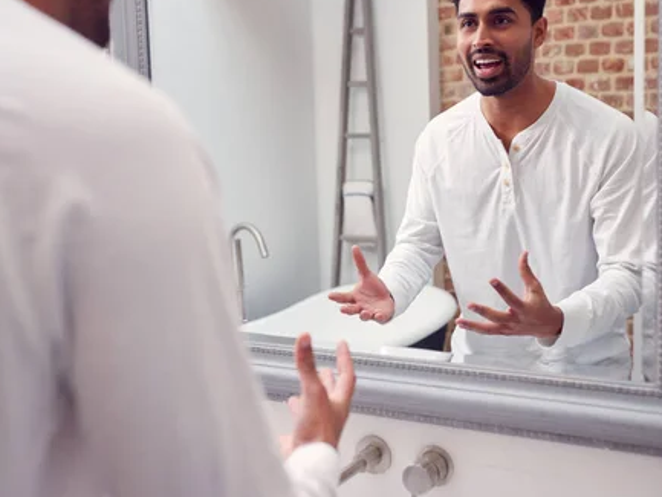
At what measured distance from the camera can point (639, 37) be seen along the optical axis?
1.00 metres

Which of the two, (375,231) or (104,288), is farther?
(375,231)

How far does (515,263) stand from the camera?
114 centimetres

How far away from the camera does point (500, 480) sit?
116 cm

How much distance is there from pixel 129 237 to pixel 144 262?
2cm

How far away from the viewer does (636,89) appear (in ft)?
3.35

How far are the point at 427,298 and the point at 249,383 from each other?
2.30 ft

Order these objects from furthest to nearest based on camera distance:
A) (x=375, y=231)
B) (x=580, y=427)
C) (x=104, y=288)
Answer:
1. (x=375, y=231)
2. (x=580, y=427)
3. (x=104, y=288)

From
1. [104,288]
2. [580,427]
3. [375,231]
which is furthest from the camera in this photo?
[375,231]

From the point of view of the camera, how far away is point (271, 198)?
1.37 meters

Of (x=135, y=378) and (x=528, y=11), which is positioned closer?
(x=135, y=378)

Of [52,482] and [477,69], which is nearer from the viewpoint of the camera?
[52,482]

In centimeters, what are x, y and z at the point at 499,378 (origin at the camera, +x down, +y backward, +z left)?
(18, -113, -23)

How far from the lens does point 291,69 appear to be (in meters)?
1.32

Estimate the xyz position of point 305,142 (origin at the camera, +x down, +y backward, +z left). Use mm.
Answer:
(-171, -1318, 42)

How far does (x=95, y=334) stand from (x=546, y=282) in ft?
2.55

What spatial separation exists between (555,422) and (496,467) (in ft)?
0.42

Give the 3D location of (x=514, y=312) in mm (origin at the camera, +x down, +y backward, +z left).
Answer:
(89, -1138, -256)

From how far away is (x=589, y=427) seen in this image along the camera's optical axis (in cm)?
106

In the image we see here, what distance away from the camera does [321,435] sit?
0.68m

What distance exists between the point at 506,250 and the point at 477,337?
0.43 feet

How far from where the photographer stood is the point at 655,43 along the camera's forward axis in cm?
98

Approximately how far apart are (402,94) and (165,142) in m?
0.77
